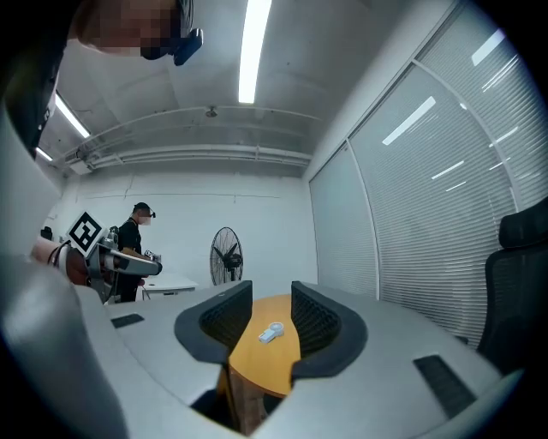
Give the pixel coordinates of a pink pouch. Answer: I don't see any pink pouch in this image.
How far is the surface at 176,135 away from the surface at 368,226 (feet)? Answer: 13.0 ft.
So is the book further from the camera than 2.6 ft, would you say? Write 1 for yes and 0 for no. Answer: No book in view, so I can't say.
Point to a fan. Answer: 271,333
